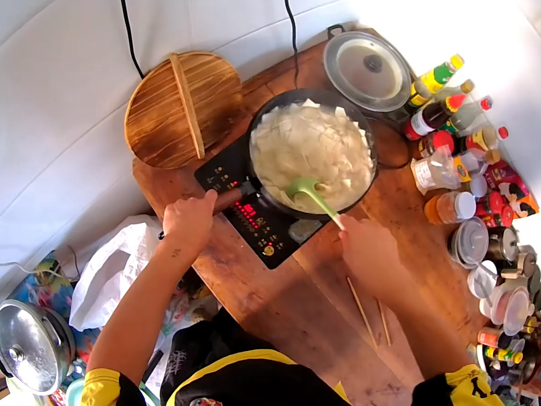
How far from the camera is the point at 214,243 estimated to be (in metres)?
0.692

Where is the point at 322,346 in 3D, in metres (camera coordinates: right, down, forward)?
(0.133, 0.387, 0.683)

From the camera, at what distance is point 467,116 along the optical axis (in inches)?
24.28

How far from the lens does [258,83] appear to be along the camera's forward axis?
2.424 ft

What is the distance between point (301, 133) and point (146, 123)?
0.350 meters

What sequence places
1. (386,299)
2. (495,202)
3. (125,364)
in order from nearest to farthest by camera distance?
(125,364), (386,299), (495,202)

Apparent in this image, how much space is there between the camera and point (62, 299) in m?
0.767

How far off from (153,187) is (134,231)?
0.130 metres

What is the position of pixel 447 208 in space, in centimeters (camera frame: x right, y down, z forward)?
(47.4, 2.0, 65.7)

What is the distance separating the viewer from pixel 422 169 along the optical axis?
0.715m

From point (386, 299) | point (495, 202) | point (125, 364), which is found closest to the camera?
point (125, 364)

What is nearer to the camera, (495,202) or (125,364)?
(125,364)

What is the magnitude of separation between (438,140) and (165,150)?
2.258 ft

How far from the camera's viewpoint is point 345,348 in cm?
68.0

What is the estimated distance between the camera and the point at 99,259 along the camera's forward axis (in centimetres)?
67.0

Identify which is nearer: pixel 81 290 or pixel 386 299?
pixel 386 299

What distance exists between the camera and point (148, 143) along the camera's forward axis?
54.7cm

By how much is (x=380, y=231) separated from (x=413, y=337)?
0.527ft

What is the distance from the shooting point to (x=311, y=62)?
77.7 centimetres

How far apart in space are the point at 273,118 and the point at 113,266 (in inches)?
32.21

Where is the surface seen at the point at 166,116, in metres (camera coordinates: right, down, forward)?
(-0.214, -0.174, 0.532)

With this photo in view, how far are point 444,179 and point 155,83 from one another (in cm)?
73.4
